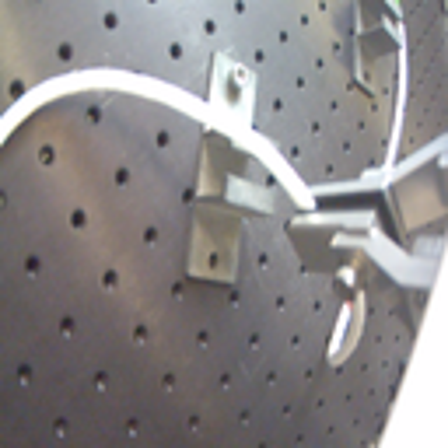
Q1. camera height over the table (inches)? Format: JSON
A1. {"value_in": 6.0}

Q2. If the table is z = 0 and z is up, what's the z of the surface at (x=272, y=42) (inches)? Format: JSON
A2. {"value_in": 0.0}

